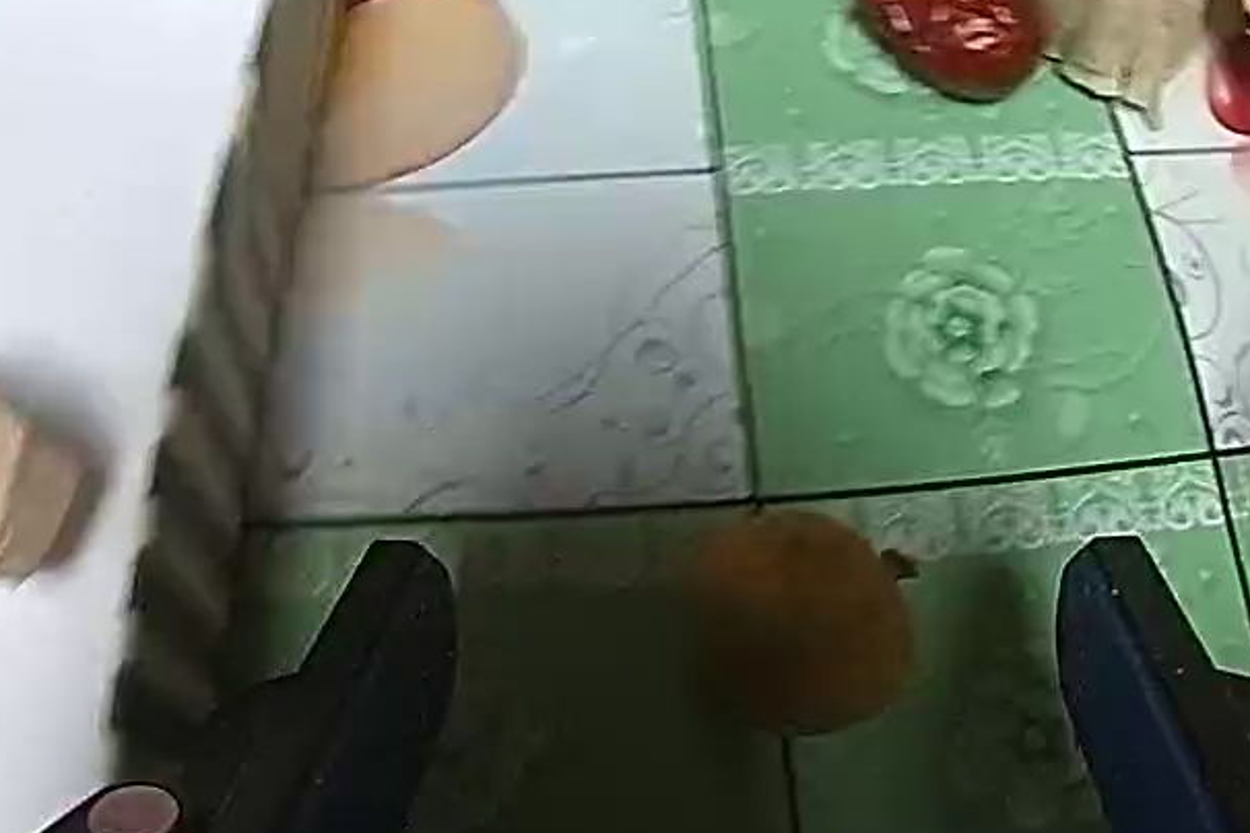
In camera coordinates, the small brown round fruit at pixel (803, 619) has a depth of 12.8 centimeters.
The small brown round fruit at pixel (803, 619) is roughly 2.3 centimeters across.
